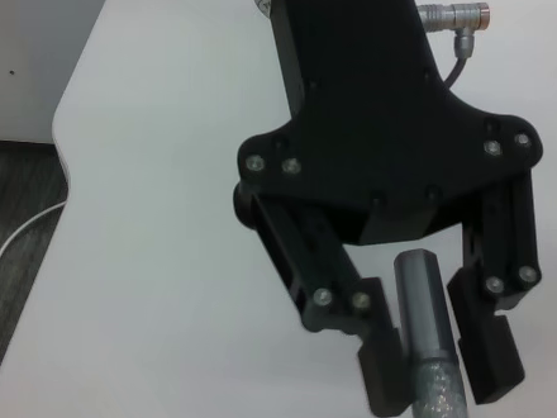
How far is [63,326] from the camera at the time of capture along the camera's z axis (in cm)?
31.1

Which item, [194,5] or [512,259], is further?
[194,5]

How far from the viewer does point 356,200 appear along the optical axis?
0.651 ft

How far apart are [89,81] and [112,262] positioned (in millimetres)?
128

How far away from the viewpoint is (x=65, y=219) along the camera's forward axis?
348 mm

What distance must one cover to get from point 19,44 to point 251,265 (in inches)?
41.60

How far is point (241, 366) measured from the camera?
29.8 centimetres

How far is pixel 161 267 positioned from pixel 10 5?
1003mm

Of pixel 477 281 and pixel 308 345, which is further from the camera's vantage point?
pixel 308 345

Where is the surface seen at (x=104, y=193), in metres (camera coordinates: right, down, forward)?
(-0.082, -0.007, 0.359)

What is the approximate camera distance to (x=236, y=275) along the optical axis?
327 mm

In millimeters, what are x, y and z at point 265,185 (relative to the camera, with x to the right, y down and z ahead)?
(-3, -6, 197)

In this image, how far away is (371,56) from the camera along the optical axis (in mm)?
223

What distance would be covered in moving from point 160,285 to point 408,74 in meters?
0.152

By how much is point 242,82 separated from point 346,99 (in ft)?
0.675

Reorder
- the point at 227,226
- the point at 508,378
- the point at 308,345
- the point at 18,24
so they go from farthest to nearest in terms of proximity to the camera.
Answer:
1. the point at 18,24
2. the point at 227,226
3. the point at 308,345
4. the point at 508,378

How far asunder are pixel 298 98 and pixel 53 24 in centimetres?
108.5

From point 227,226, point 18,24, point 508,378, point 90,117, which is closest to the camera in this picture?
point 508,378

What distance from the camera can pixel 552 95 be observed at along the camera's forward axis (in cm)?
40.4

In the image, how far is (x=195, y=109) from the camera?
0.399 meters

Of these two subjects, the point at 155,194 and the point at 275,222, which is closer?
the point at 275,222

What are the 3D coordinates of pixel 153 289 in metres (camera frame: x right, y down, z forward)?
(-0.052, 0.034, 0.322)

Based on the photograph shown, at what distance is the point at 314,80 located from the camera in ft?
0.712
